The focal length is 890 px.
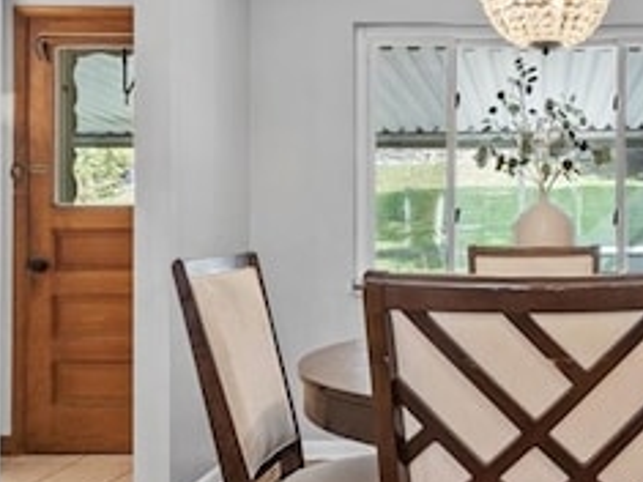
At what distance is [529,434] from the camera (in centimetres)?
127

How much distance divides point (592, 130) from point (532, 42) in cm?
183

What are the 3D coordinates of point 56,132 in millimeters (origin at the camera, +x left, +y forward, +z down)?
(1221, 4733, -523)

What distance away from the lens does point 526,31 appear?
251cm

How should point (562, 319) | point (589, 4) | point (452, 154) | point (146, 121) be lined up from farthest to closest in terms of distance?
point (452, 154) > point (146, 121) > point (589, 4) > point (562, 319)

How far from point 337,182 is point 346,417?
268 cm

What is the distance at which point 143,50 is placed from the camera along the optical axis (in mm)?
3579

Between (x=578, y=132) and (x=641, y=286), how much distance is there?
3226 mm

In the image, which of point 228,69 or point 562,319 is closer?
point 562,319

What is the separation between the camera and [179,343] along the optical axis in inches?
143

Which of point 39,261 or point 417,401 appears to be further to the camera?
point 39,261

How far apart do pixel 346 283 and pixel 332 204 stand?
389 millimetres

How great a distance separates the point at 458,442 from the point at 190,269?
923 millimetres

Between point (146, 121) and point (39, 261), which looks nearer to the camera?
point (146, 121)

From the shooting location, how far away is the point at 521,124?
4.25 metres

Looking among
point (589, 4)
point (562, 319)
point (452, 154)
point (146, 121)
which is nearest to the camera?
point (562, 319)

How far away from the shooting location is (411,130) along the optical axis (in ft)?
14.7

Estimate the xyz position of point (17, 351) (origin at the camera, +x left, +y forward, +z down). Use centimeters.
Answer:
(139, 478, 53)

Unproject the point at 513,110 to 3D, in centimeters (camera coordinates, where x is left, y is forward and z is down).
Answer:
(-93, 430, -64)

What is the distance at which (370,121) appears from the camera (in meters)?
4.47

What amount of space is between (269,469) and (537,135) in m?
2.18

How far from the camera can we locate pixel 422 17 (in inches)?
171

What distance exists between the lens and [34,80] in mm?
4725
